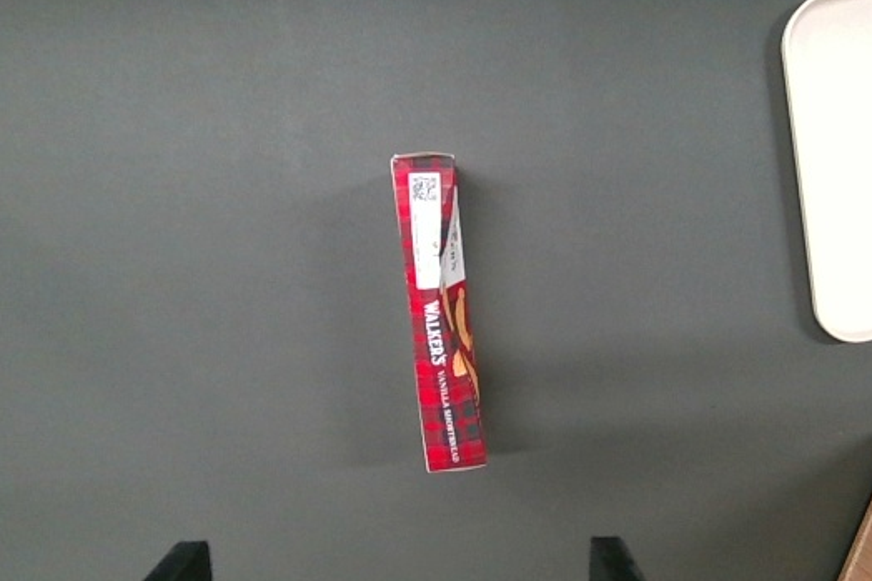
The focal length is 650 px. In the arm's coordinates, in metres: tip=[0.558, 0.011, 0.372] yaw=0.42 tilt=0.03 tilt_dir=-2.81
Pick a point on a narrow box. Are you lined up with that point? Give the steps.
Narrow box: at (443, 333)
Where the gripper would land: (433, 348)
Error right in the image ≈ 0.007 m
Error up in the image ≈ 0.010 m
Image right, in the arm's axes = (cos(yaw), sin(yaw)) = (cos(0.42), sin(0.42)) = (0.913, 0.408)
Image up, in the arm's axes = (-sin(yaw), cos(yaw)) = (-0.408, 0.913)
Move = error right × image right + error up × image up = 0.007 × (0.913, 0.408) + 0.010 × (-0.408, 0.913) = (0.002, 0.012) m
New position = tip + move = (0.558, 0.011) + (0.002, 0.012) = (0.560, 0.023) m
Length of the move = √(0.002² + 0.012²) = 0.012 m
Lined up (within 0.02 m)? 0.012 < 0.02, so yes
